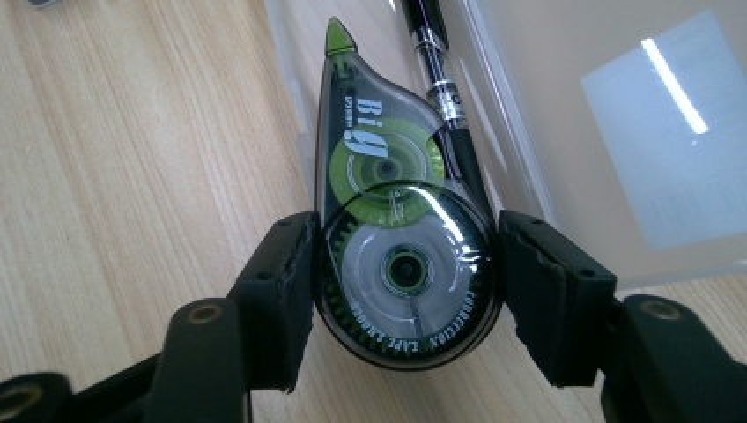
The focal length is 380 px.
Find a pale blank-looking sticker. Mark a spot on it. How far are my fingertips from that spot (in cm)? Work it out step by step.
Where the fingertips would meet: pixel (403, 233), depth: about 11.2 cm
Pale blank-looking sticker: pixel (668, 92), depth: about 15.3 cm
Forward = object depth - fingertip depth = 15.3 - 11.2 = 4.1 cm
Right of the fingertips: about 11.0 cm
Down from the fingertips: about -5.4 cm
Distance = sqrt(forward^2 + right^2 + down^2) = sqrt(4.1^2 + 11.0^2 + (-5.4)^2) = 12.9 cm
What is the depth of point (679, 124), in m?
0.150
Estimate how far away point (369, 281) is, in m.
0.088
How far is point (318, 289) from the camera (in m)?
0.089
